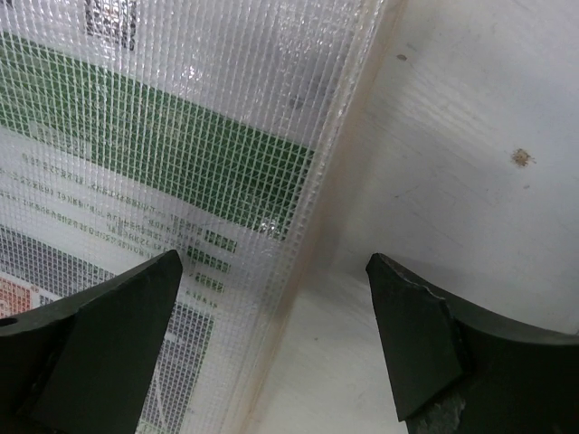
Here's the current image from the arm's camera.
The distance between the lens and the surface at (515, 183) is 0.124 m.
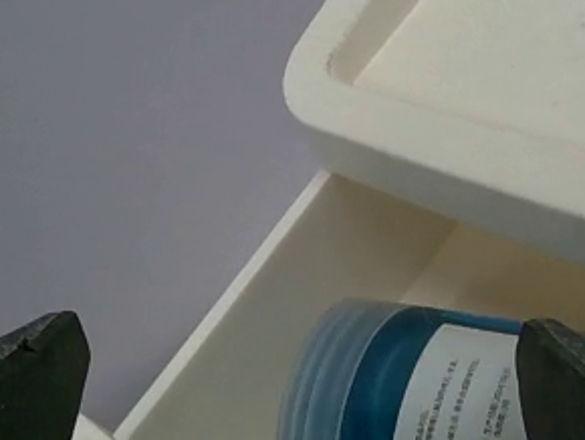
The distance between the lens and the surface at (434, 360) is 0.174 m.
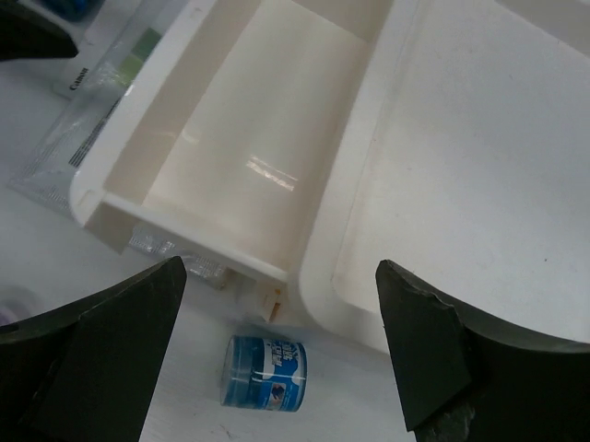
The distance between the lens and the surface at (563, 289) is 0.206 m.
